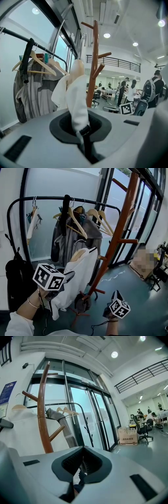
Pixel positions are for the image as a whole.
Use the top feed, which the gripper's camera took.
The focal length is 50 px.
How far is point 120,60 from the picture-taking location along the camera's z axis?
4.029 metres

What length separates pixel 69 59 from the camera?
152.8cm

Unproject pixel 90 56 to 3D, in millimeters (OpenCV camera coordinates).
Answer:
(605, -2602, 4234)

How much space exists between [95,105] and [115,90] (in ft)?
7.936

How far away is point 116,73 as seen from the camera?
4.541 m

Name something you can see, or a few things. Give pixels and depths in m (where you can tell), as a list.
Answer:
- garment [75, 98]
- coat rack [95, 59]: 0.229 m

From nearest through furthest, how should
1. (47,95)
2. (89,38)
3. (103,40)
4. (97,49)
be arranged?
(97,49) < (47,95) < (89,38) < (103,40)

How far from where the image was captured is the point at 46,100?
334 millimetres

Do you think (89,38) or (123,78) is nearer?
(89,38)

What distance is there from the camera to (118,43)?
3.512m

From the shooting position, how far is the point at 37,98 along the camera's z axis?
29.5 cm

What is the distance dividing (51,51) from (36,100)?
846 mm

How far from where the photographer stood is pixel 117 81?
5205 millimetres

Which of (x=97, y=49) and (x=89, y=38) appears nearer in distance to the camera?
(x=97, y=49)

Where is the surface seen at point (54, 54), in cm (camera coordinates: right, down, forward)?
(-30.6, -30.5, 41.2)

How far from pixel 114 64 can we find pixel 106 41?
2.349 metres

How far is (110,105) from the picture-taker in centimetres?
273.5

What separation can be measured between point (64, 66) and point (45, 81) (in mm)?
1209
